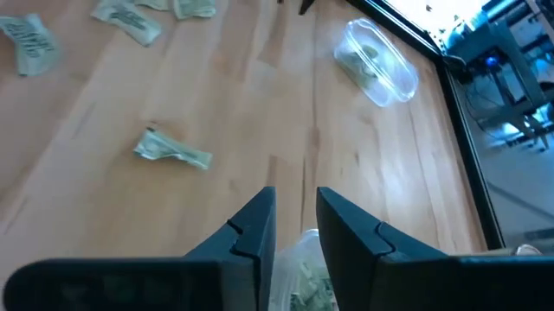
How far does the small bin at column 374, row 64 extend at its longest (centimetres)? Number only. 14.0
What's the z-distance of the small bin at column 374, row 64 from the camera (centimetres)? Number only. 41.8
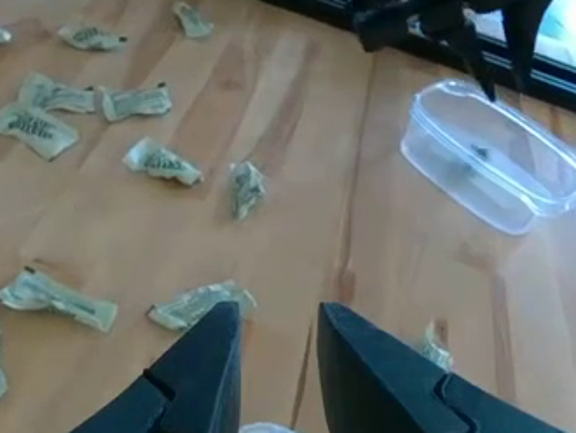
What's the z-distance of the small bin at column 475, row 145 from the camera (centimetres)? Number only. 46.0
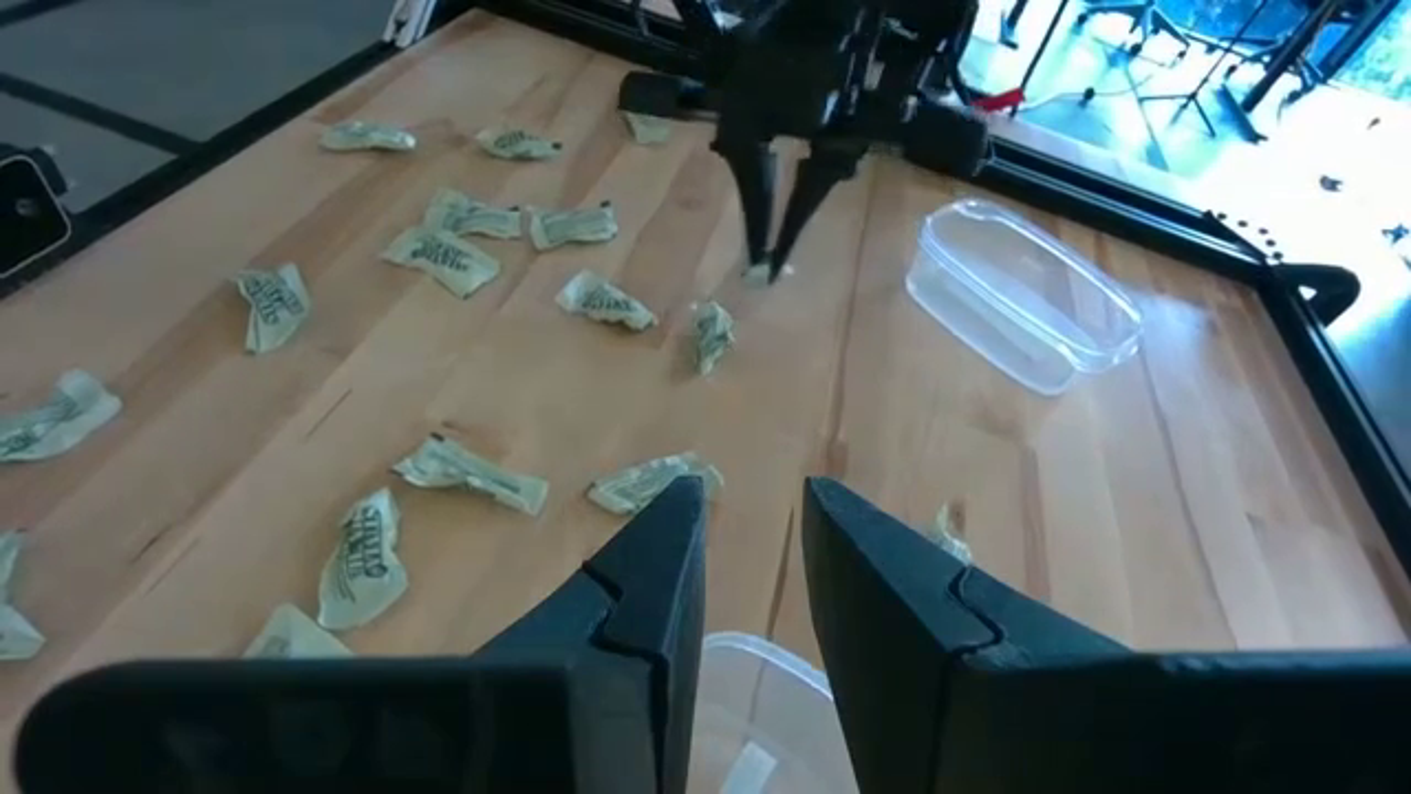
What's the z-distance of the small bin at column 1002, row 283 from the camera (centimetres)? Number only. 45.9
